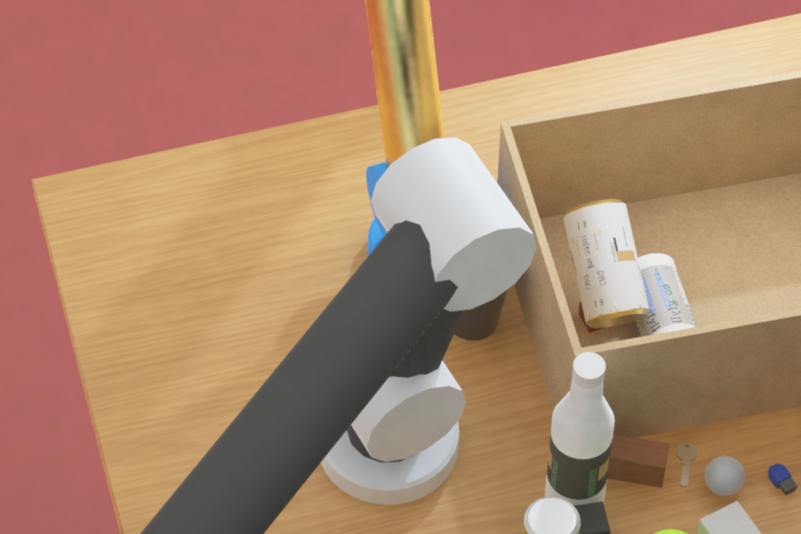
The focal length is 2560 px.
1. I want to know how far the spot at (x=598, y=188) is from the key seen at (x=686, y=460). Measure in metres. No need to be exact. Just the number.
0.3
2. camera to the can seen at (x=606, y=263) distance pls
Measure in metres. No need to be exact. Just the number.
2.6
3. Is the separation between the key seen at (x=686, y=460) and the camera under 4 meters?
Yep
